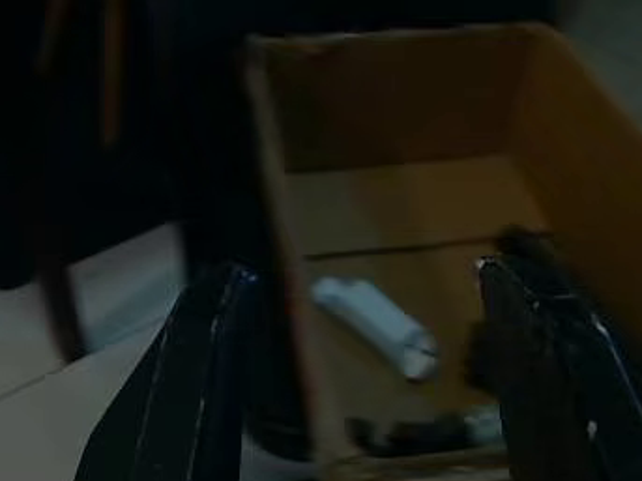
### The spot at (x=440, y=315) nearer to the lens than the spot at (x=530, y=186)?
yep

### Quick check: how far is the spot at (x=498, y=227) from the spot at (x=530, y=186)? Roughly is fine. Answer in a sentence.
The spot at (x=530, y=186) lies at a distance from the spot at (x=498, y=227) of about 67 mm.

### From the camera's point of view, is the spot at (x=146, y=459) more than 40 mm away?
yep

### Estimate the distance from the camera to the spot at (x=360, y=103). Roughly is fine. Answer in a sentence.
Along the camera's viewing axis, the spot at (x=360, y=103) is 779 mm out.

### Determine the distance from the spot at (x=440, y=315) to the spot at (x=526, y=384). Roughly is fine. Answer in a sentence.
The direct distance between the spot at (x=440, y=315) and the spot at (x=526, y=384) works out to 615 mm.

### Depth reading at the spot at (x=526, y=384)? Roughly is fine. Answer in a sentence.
The distance from the camera to the spot at (x=526, y=384) is 93 mm.

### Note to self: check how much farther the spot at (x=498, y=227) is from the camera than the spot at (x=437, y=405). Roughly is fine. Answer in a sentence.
The additional distance from the camera to the spot at (x=498, y=227), beyond the spot at (x=437, y=405), is 147 mm.

